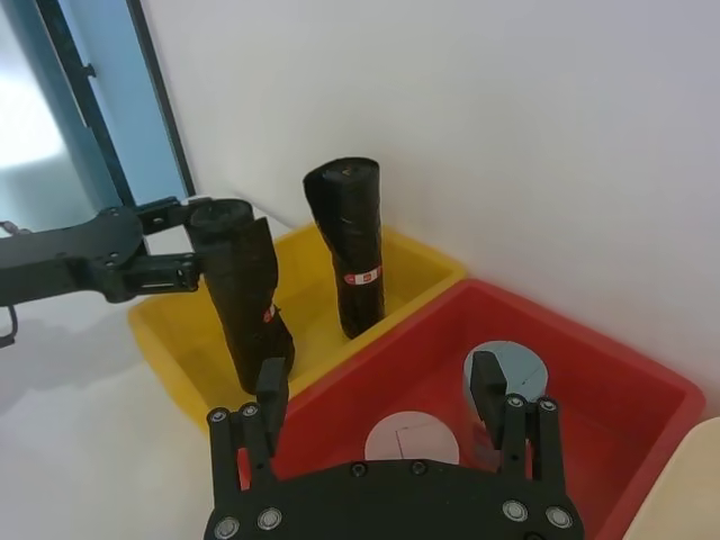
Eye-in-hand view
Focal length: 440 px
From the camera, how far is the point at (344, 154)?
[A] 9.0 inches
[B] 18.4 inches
[B] 18.4 inches
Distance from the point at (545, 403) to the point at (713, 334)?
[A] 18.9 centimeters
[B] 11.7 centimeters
[A] 18.9 centimeters
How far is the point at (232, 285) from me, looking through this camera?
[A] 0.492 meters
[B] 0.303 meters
[B] 0.303 meters
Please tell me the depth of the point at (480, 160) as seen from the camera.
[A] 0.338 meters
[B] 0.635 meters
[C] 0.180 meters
[A] 0.338 meters
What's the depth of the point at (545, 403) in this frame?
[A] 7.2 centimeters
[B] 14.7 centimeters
[B] 14.7 centimeters
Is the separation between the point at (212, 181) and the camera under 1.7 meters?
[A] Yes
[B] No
[A] Yes
